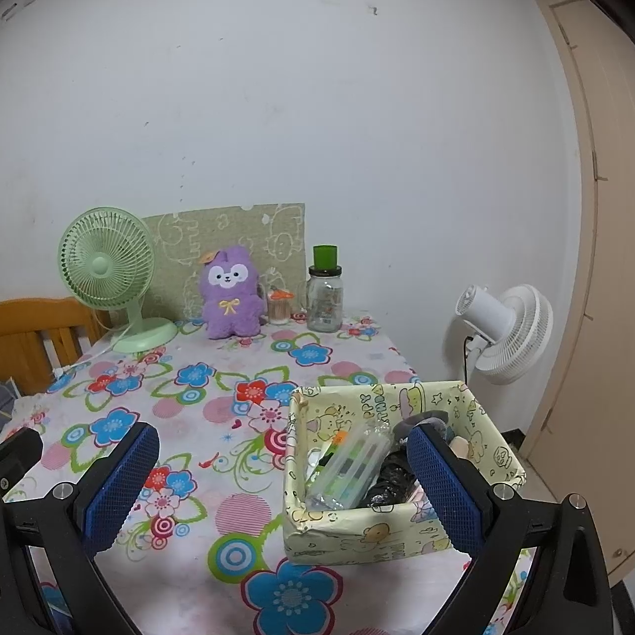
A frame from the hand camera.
Q: I'm wondering whether the purple plush at (233, 309) is less wide than 20 cm. Yes or no?
A: yes
Q: What is the true 3D distance from the pale yellow cartoon-printed fabric box at (360, 535) to the purple plush at (233, 309), in cm? Reply in plain English.
A: It comes to 54.8 cm.
Q: please estimate depth for the pale yellow cartoon-printed fabric box at (360, 535)
Use cm. Reply in plain English.
A: About 17.4 cm from the camera.
Q: Find the distance between the purple plush at (233, 309) and the camera. Use cm. Reply in plain English.
A: Looks like 65.8 cm.
